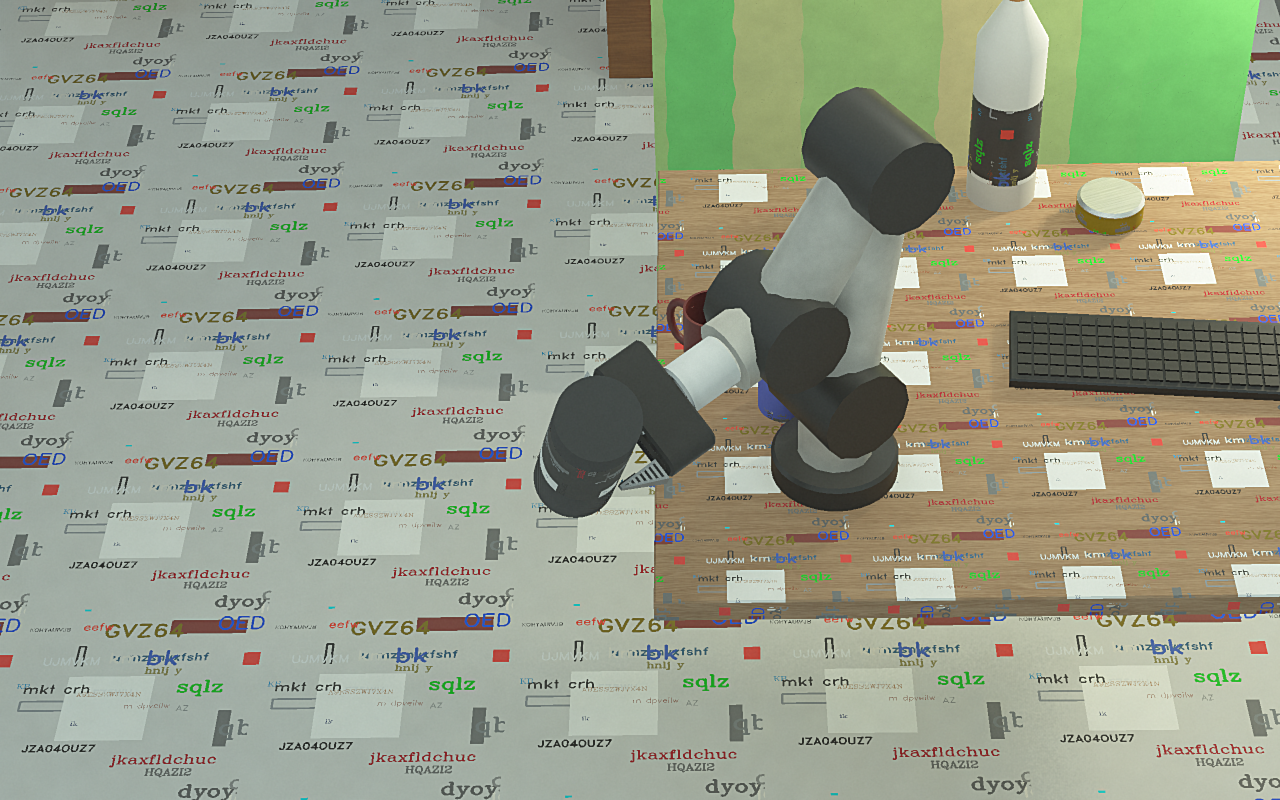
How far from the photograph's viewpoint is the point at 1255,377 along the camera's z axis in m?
2.905

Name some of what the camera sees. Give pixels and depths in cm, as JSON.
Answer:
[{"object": "bottle", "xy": [587, 445], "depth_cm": 243.2}, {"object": "keyboard", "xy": [1144, 355], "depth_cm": 294.0}]

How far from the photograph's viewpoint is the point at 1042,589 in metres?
2.681

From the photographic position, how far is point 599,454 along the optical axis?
2.431 metres

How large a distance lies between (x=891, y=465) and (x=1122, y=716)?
800mm

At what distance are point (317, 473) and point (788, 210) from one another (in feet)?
3.213

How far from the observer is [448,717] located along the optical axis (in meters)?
3.427

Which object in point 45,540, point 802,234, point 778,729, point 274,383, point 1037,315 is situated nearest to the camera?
point 802,234

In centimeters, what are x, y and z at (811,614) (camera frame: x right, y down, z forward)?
(18.5, 23.2, 269.2)

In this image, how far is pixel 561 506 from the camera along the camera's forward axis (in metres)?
2.616

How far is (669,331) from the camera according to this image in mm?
3025

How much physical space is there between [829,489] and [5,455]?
1621 millimetres

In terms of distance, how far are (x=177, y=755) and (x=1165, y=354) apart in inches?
56.35

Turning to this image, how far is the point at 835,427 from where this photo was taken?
2690 millimetres

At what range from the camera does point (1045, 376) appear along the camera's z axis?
2921 millimetres

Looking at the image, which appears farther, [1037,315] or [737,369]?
[1037,315]

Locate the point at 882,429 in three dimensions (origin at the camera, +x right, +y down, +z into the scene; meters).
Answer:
(0.266, 0.032, 2.737)

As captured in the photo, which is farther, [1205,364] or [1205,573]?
[1205,364]
